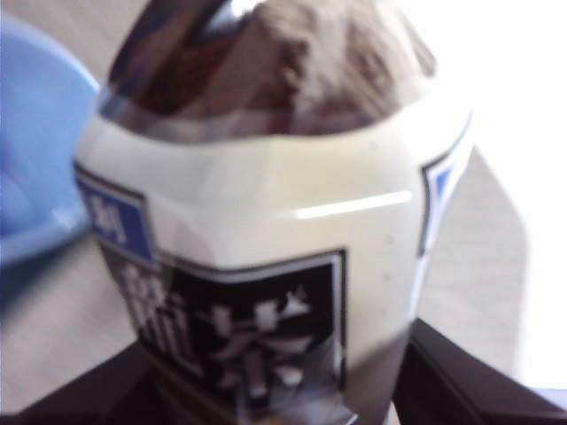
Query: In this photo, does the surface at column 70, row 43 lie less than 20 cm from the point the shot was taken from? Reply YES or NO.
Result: NO
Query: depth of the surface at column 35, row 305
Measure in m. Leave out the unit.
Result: 0.213
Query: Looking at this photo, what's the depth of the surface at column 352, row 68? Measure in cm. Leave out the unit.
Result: 7.2
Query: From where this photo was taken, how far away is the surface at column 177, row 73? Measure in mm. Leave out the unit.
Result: 65
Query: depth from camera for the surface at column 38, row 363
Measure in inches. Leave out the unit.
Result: 8.2
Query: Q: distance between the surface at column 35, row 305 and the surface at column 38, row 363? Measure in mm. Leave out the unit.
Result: 30
